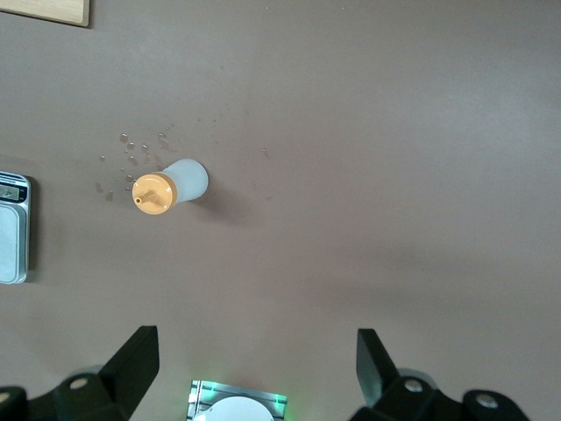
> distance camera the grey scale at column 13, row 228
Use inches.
22.9 inches
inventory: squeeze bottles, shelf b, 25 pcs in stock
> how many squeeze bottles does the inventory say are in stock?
25 pcs
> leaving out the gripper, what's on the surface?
a bottle with a nozzle cap, some droplets, a scale and part of a pale board
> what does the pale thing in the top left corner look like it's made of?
it looks like it's made of light wood.
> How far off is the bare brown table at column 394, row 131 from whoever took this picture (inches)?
22.2 inches
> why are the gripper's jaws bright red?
they aren't red, the jaws at the bottom of the photo are black.
